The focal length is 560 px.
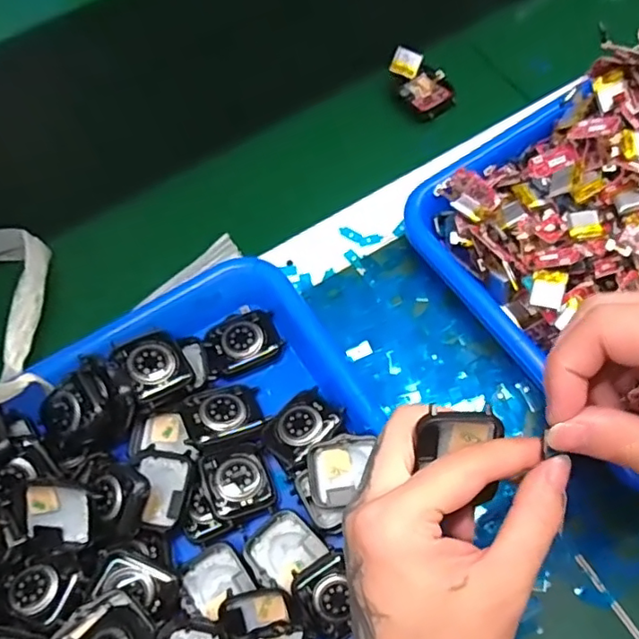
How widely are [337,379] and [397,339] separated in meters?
0.055

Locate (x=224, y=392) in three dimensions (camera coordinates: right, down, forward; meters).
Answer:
(-0.053, 0.047, 0.350)

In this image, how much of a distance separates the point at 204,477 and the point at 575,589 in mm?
218

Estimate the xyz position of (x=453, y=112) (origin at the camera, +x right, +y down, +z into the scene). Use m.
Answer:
(0.106, -0.150, 0.448)

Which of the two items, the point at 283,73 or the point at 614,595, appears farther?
the point at 283,73

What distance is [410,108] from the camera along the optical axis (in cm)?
45.4

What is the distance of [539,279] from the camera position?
1.027 feet

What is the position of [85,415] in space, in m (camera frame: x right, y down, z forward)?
(-0.123, 0.057, 0.332)

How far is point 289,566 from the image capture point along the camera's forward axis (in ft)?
1.008

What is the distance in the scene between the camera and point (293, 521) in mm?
309

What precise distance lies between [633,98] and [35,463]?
16.34 inches

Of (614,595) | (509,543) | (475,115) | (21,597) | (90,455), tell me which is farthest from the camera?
(475,115)

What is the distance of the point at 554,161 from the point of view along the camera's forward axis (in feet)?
1.162

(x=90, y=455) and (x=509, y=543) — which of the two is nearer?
(x=509, y=543)

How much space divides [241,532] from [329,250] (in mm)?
196

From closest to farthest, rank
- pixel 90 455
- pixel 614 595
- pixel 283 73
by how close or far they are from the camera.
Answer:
1. pixel 614 595
2. pixel 90 455
3. pixel 283 73

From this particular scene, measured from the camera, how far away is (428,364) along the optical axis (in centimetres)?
35.4

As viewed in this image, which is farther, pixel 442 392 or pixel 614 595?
pixel 442 392

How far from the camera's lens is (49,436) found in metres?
0.345

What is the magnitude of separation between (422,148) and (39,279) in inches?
10.91

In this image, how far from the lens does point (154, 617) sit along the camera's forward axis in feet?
0.925

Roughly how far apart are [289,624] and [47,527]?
0.480 feet

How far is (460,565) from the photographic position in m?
0.187
